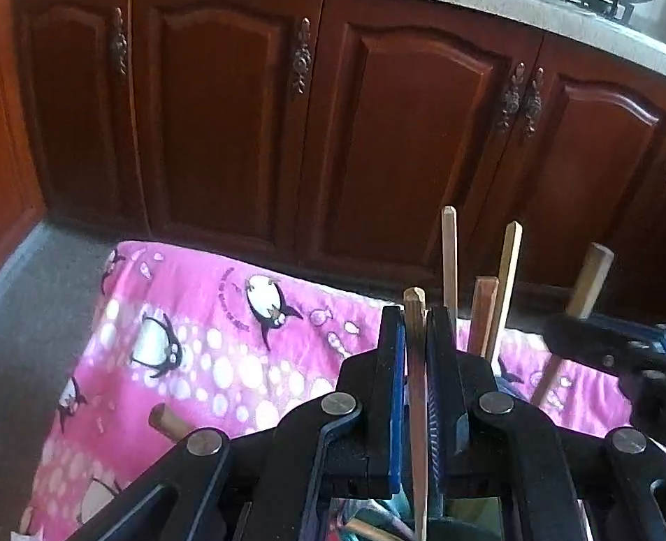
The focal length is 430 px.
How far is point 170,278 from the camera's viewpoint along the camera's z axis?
1.206ft

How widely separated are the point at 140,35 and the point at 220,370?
727mm

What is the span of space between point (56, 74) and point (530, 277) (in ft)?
4.180

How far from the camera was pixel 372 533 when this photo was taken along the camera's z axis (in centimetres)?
18.2

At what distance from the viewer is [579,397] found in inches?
12.77

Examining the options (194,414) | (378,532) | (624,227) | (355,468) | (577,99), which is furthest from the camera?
(624,227)

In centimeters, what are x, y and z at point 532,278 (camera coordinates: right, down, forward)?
(50.4, 2.9, 101.2)

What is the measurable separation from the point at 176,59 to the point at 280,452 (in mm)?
864

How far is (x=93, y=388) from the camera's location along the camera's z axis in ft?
1.069

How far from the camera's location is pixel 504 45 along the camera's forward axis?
0.638 meters

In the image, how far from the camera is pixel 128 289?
36.9 cm

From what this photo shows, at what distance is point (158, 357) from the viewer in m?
0.330

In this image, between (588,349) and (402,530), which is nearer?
(588,349)

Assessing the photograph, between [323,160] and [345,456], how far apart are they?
0.833 meters

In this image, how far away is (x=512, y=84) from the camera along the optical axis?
686 mm

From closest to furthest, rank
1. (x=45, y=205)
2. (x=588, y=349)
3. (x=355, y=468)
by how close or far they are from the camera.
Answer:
(x=355, y=468)
(x=588, y=349)
(x=45, y=205)

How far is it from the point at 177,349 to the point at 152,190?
77.0 centimetres

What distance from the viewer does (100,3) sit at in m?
0.666

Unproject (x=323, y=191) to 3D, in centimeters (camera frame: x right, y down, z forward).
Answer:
(-2.1, -16.9, 92.2)

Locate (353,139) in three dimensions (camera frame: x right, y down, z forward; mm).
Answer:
(36, -257, 824)

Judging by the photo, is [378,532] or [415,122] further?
[415,122]

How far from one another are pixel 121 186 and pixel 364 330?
887mm
